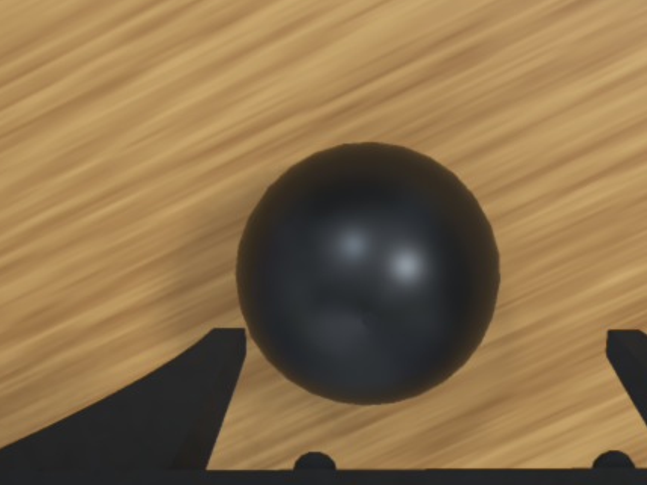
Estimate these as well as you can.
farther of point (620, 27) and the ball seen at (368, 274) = point (620, 27)
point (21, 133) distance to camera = 234 mm
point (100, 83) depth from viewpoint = 229 mm
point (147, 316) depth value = 247 mm
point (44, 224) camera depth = 241 mm
